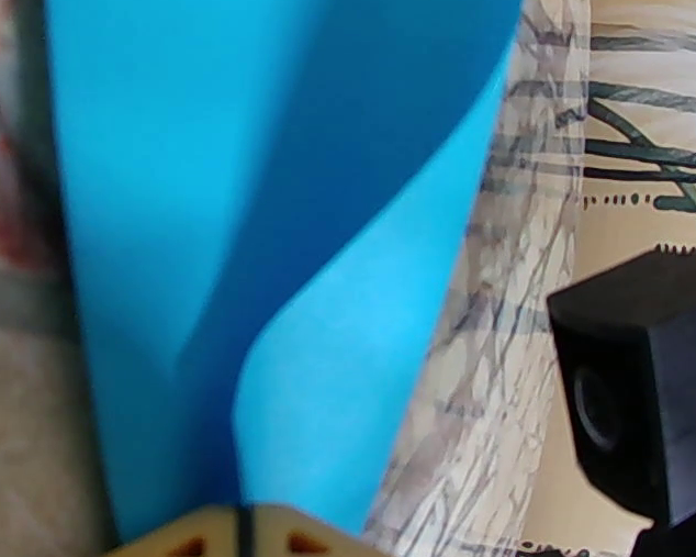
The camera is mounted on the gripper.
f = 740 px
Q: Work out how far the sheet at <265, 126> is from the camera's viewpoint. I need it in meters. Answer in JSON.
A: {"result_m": 0.088}
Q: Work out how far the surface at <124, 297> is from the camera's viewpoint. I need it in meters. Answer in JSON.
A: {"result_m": 0.077}
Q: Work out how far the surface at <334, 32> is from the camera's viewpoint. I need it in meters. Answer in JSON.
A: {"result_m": 0.094}
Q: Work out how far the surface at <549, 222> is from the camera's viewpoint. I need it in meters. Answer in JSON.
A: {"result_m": 0.435}
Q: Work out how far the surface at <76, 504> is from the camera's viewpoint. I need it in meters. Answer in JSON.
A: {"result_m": 0.079}
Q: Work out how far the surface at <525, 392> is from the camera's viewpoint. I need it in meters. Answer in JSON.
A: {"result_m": 0.449}
